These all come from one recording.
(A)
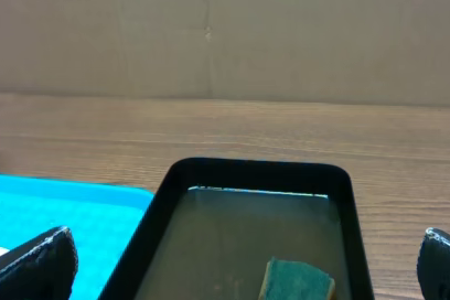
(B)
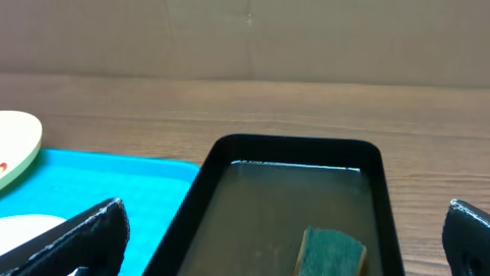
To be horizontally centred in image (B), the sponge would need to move left.
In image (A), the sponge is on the right.
